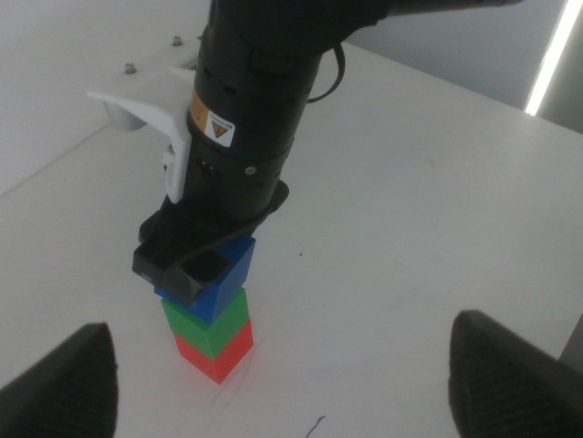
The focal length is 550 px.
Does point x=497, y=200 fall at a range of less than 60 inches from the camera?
yes
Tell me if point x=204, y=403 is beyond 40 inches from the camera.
no
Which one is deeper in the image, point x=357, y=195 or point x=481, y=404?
point x=357, y=195
